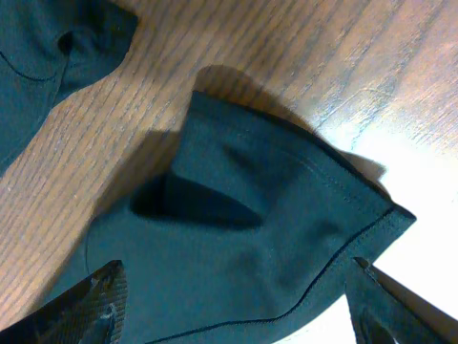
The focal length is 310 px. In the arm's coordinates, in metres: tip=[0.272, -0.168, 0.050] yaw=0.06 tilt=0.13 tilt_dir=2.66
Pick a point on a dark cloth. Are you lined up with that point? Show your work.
Dark cloth: at (238, 234)
Going straight down, the gripper lands at: (242, 229)
Error right in the picture ~ -0.001 m
Error up in the picture ~ -0.002 m
Picture right, in the arm's axes = (cos(yaw), sin(yaw)) = (cos(0.06), sin(0.06)) = (0.998, 0.060)
Picture up, in the arm's axes = (-sin(yaw), cos(yaw)) = (-0.060, 0.998)
Move = error right * picture right + error up * picture up = -0.001 * (0.998, 0.060) + (-0.002) * (-0.060, 0.998) = (-0.001, -0.002) m
New position = tip + move = (0.272, -0.168) + (-0.001, -0.002) = (0.271, -0.170) m
Length of the move = sqrt((-0.001)**2 + (-0.002)**2) = 0.002 m
Lined up (within 0.02 m)? 0.002 < 0.02, so yes
